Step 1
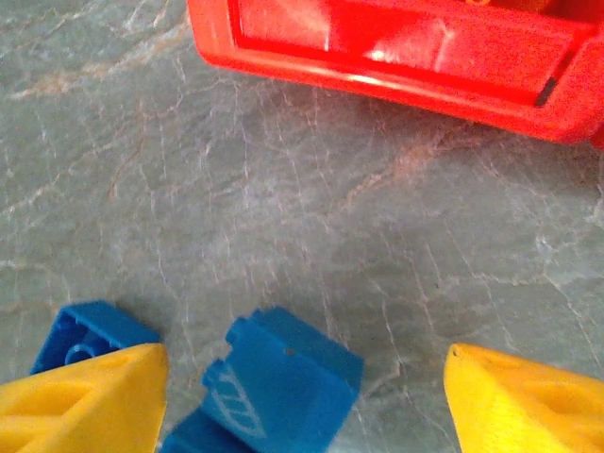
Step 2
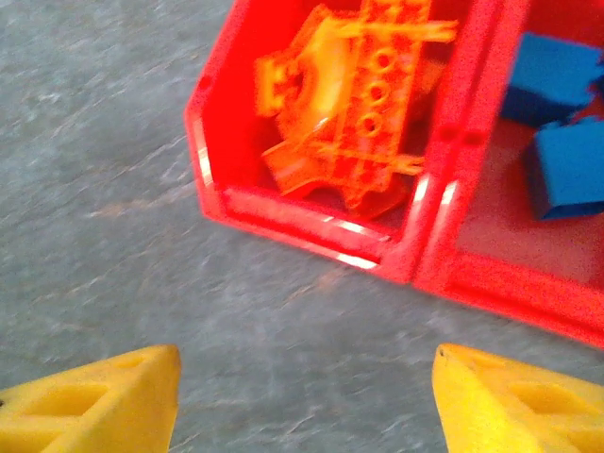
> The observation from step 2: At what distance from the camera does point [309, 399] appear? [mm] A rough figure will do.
205 millimeters
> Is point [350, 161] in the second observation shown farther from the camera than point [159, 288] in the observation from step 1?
Yep
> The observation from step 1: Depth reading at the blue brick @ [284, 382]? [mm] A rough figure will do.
106 millimeters
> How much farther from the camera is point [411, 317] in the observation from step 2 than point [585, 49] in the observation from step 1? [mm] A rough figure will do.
120 millimeters
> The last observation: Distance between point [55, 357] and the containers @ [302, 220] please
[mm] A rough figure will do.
200 millimeters
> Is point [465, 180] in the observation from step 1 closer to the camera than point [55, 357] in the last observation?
Yep
